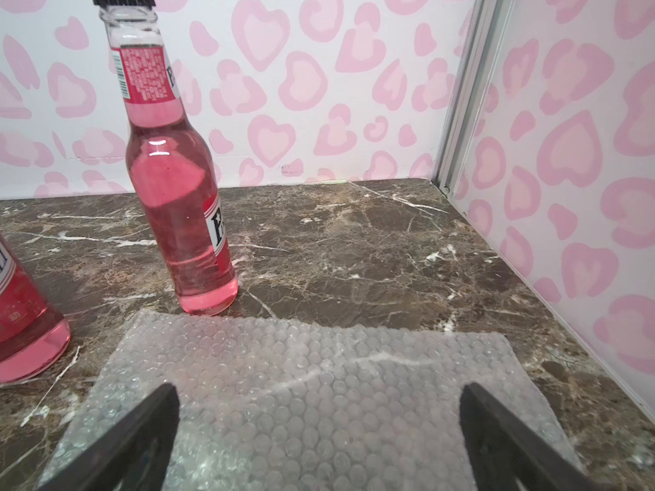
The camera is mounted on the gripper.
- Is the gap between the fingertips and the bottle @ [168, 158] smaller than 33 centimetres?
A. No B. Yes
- B
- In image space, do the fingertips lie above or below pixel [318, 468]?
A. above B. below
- A
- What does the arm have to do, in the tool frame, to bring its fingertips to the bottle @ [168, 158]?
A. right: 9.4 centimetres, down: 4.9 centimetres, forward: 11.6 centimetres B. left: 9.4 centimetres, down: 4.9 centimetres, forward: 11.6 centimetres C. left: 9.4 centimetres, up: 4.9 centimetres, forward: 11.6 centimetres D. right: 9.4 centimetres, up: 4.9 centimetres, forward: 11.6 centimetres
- C
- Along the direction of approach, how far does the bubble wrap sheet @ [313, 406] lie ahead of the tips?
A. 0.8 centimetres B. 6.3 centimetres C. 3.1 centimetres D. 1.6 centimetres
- B
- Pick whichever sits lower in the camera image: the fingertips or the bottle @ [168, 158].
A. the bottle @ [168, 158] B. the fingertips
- B
